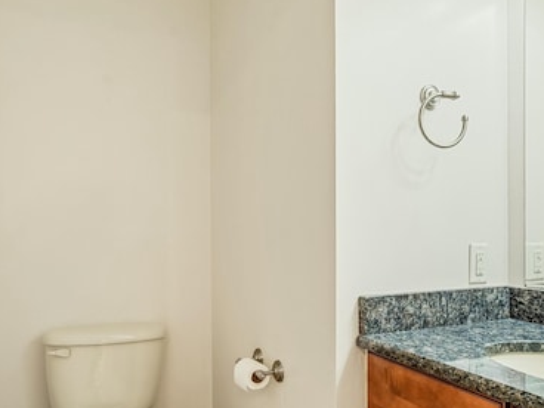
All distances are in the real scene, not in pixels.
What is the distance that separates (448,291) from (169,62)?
1.61 metres

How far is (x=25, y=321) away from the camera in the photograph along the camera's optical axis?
6.16ft

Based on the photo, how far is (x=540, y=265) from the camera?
141 centimetres

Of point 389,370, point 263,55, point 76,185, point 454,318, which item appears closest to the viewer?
point 389,370

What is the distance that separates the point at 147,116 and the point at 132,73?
198mm

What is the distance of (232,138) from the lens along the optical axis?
1955 millimetres

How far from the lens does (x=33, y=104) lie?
1956mm

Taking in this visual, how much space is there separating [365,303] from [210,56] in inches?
61.1

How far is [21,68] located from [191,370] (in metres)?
1.51

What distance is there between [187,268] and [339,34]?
1326 millimetres

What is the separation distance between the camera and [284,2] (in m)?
1.52

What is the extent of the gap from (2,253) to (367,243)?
1.50 meters

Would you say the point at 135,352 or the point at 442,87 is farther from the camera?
the point at 135,352

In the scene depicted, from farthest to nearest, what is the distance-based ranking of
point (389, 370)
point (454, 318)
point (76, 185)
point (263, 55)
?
point (76, 185), point (263, 55), point (454, 318), point (389, 370)

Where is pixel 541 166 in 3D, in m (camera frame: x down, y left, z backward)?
(-0.12, -0.86, -1.45)

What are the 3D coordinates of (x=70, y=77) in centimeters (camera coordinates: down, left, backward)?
(-54, 87, -202)

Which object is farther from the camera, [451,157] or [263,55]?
[263,55]

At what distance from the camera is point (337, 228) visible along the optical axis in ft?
3.95

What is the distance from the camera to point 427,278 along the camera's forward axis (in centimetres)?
132

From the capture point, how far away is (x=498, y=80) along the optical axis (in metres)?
1.52

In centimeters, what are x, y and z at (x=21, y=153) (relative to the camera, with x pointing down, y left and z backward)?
(-21, 104, -192)

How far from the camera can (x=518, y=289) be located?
143cm

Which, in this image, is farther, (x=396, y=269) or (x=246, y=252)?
(x=246, y=252)
